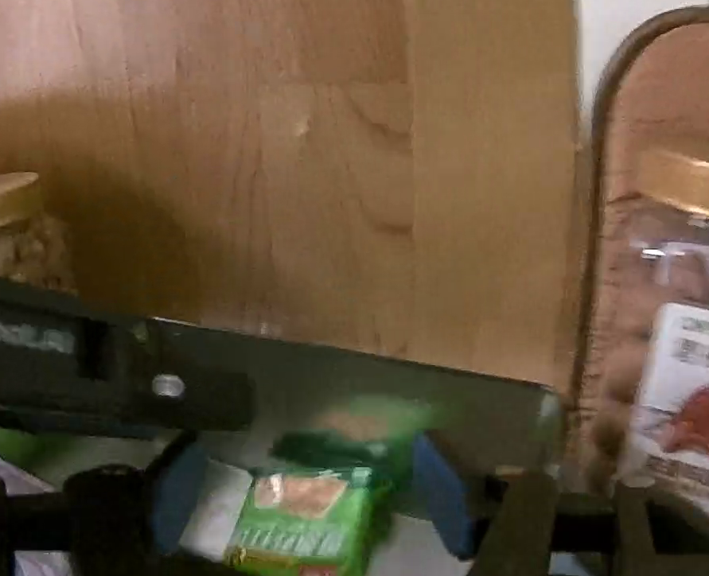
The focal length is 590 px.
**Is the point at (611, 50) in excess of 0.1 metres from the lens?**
yes

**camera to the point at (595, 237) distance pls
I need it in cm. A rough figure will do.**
27 centimetres

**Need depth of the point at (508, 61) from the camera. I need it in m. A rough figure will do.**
0.25 metres

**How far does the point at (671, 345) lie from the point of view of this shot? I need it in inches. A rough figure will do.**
7 inches

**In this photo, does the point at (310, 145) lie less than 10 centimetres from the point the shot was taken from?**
no

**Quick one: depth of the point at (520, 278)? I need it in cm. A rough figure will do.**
30 centimetres

